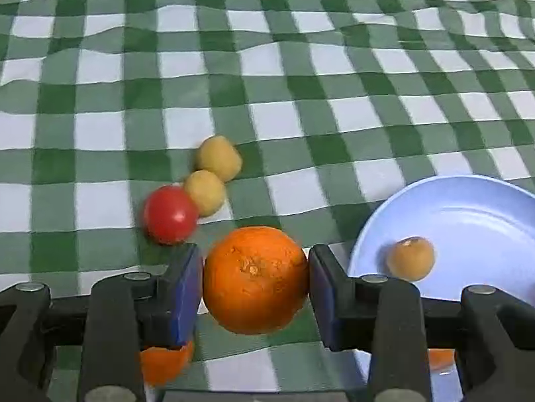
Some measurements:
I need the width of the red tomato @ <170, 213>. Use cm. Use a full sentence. Side to side, the width of the red tomato @ <170, 213> is about 3.0 centimetres.
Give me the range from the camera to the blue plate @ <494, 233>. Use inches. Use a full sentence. The distance from the camera to the blue plate @ <494, 233> is 11.9 inches.
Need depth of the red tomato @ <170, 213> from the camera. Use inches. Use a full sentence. The distance between the lens and the red tomato @ <170, 213> is 10.3 inches.
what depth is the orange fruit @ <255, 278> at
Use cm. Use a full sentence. Along the camera's viewing axis, the orange fruit @ <255, 278> is 13.3 centimetres out.
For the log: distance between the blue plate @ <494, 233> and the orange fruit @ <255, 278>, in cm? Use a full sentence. distance from the blue plate @ <494, 233> to the orange fruit @ <255, 278> is roughly 23.6 centimetres
